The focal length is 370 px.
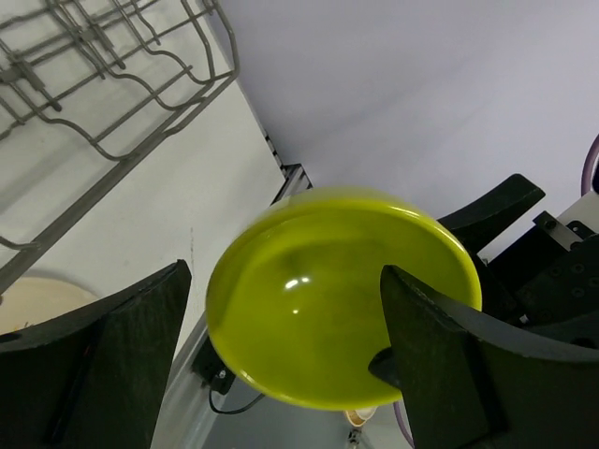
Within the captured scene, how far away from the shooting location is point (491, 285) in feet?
0.677

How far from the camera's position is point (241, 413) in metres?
0.492

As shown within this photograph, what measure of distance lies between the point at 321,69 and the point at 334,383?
0.466 metres

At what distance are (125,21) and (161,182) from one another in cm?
16.6

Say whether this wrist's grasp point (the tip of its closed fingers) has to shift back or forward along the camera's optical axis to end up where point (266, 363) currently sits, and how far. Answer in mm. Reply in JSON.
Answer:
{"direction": "forward", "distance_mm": 19}

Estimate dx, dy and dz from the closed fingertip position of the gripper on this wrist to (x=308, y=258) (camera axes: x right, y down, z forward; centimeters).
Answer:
(1.1, -0.3, 2.0)

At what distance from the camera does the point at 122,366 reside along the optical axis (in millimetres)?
94

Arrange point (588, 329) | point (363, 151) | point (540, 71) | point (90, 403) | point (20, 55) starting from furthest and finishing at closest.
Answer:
point (363, 151), point (540, 71), point (20, 55), point (588, 329), point (90, 403)

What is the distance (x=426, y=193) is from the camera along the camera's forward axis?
2.025ft

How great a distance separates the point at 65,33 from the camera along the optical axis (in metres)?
0.318

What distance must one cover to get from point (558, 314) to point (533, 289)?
0.016m

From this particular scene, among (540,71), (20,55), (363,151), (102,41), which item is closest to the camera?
(20,55)

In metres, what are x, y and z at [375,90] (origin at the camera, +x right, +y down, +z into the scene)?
(0.110, -0.195, 0.520)

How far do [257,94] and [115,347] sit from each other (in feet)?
1.816

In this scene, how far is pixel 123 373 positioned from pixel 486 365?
0.282 feet

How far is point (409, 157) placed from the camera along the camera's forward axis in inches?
22.87

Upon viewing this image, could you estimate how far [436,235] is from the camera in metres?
0.130

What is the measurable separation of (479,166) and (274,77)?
33.8cm

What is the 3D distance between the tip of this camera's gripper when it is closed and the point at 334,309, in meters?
0.044

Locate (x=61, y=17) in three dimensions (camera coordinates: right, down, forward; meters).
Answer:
(-0.207, -0.183, 0.317)

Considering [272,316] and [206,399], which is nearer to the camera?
[272,316]

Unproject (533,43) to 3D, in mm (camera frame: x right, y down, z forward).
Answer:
(270, -211, 417)

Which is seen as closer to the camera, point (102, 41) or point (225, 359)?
point (225, 359)

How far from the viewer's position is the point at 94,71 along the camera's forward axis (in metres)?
0.341

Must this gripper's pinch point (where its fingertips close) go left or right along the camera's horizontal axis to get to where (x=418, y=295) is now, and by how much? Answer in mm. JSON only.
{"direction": "right", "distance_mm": 41}

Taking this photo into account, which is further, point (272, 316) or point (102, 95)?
point (102, 95)

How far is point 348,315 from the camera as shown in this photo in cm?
17.8
